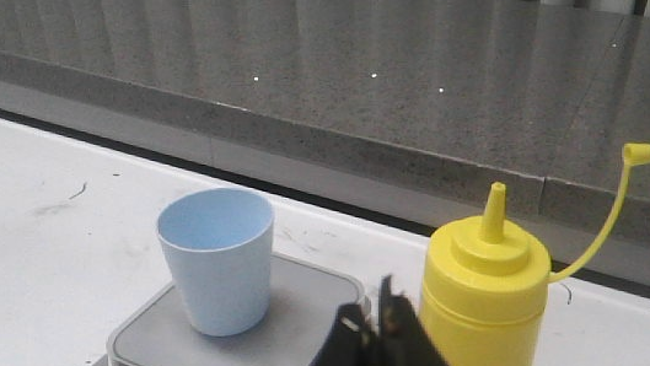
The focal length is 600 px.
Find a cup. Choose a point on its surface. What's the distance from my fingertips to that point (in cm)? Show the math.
Where the fingertips would meet: at (380, 348), depth ~ 11.7 cm
Cup: at (214, 232), depth ~ 42.9 cm
Ahead = object depth - fingertip depth = 42.9 - 11.7 = 31.2 cm
Right of the fingertips ~ -11.0 cm
Down from the fingertips ~ 0.4 cm
Distance = sqrt(ahead**2 + right**2 + down**2) = sqrt(31.2**2 + (-11.0)**2 + 0.4**2) = 33.1 cm
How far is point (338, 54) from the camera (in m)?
0.78
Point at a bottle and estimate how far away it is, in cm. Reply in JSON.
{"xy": [487, 273], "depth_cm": 29.5}
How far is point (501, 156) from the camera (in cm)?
54.7
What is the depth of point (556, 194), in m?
0.51
